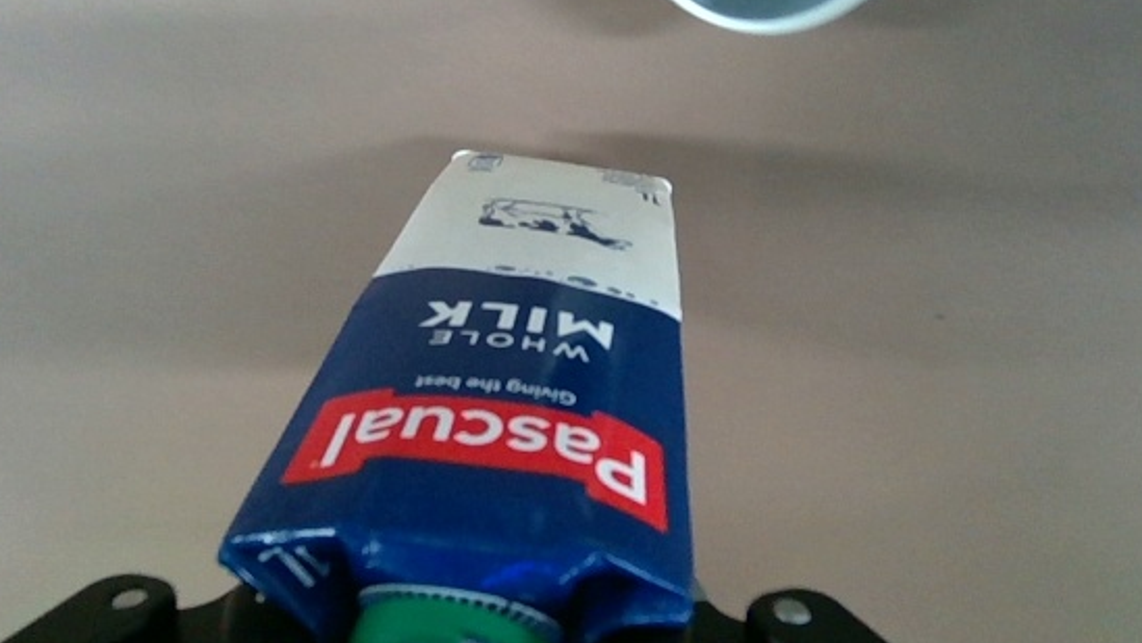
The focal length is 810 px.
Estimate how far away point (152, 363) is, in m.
0.390
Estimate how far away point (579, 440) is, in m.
0.117
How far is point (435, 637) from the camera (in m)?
0.100
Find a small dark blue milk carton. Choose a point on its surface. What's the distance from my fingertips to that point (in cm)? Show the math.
Where the fingertips would meet: at (490, 557), depth ≈ 16.4 cm
Small dark blue milk carton: at (462, 512), depth ≈ 10.6 cm
Ahead = object depth − fingertip depth = 10.6 − 16.4 = -5.8 cm
Right of the fingertips ≈ 0.0 cm
Down from the fingertips ≈ -2.8 cm
Total distance = √(ahead² + right² + down²) = √((-5.8)² + 0.0² + (-2.8)²) = 6.4 cm
